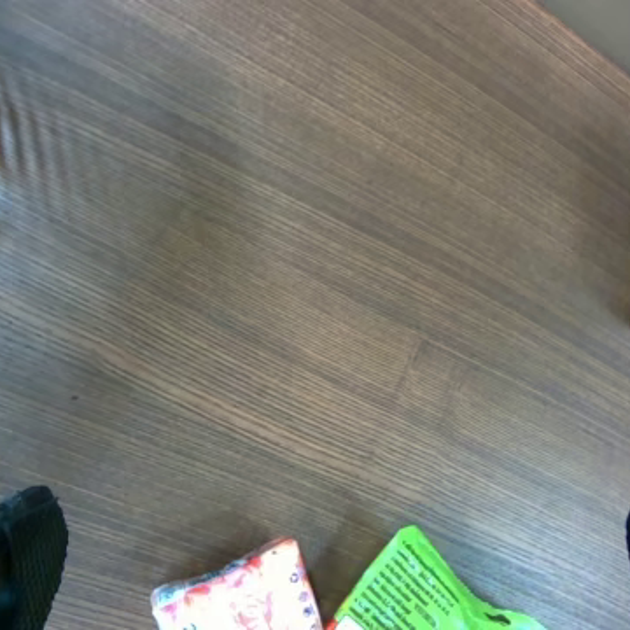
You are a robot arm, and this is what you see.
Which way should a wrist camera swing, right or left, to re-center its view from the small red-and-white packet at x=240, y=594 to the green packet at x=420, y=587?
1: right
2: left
1
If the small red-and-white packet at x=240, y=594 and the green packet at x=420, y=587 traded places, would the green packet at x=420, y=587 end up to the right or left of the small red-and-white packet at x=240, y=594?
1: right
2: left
2
